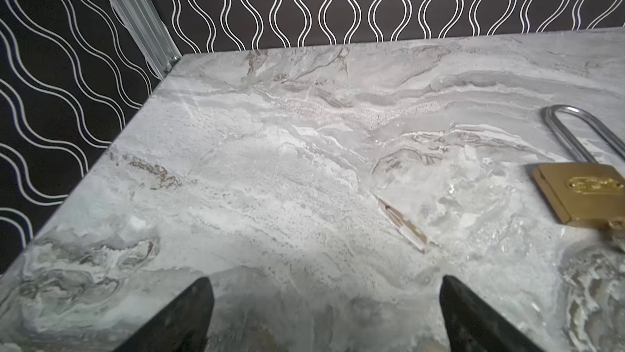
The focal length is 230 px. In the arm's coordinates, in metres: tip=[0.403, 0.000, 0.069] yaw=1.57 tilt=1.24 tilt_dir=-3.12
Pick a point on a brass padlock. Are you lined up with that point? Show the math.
Brass padlock: at (591, 197)
Where the gripper would land if lowered vertically: (332, 327)
Gap right in the image ≈ 0.187 m
Gap up in the image ≈ 0.065 m
Image right, in the arm's axes = (cos(yaw), sin(yaw)) = (cos(1.57), sin(1.57)) = (0.001, 1.000)
Image up, in the arm's axes = (-sin(yaw), cos(yaw)) = (-1.000, 0.001)
Move = gap right × image right + gap up × image up = 0.187 × (0.001, 1.000) + 0.065 × (-1.000, 0.001) = (-0.065, 0.187) m
New position = tip + move = (0.403, 0.000) + (-0.065, 0.187) = (0.338, 0.187) m
Distance to move = √((-0.065)² + 0.187²) = 0.198 m
Lined up (within 0.02 m)? 0.198 ≥ 0.02, so no
